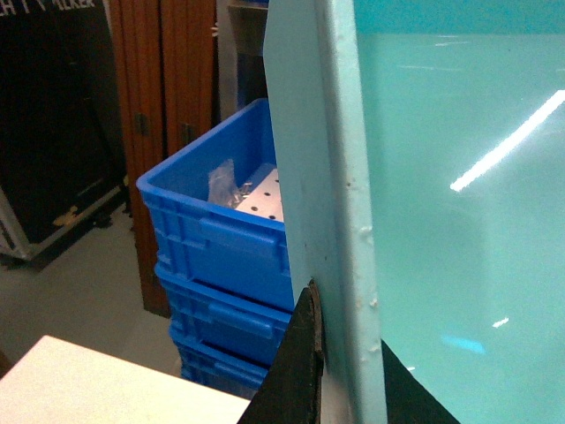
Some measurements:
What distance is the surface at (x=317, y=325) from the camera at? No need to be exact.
0.08 metres
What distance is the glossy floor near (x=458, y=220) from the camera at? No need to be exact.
0.17 metres
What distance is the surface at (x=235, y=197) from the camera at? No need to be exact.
0.68 metres
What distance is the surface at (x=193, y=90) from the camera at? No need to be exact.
0.80 metres
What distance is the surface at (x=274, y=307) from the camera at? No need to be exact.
0.52 metres
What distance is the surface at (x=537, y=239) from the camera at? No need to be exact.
0.17 metres
